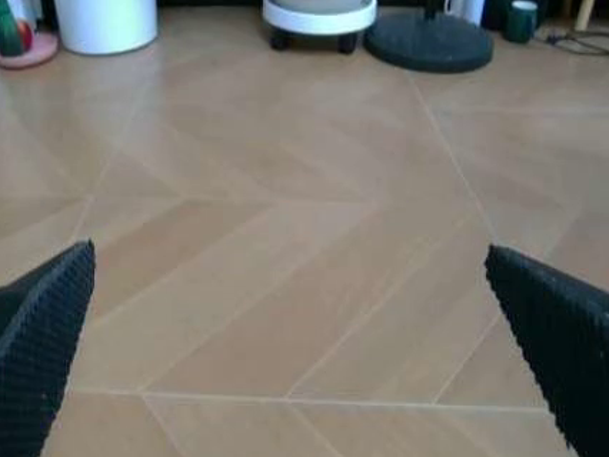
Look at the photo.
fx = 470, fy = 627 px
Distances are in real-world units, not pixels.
Measured point to point, point (x=379, y=106) and point (x=403, y=24) are 0.47 m apart.
The estimated depth of point (x=310, y=409) from the camera is 0.62 m.
From where the picture was taken, point (x=202, y=122) is about 1.19 m away.
From the viewpoint of this photo, point (x=455, y=26) is 1.66 m away.
Point (x=240, y=390) and point (x=310, y=409) sit about 0.10 m from each other.
The distance between the lens and point (x=240, y=390) is 0.62 m.
The direct distance between point (x=275, y=30) and point (x=202, y=122) works out to 0.55 m.
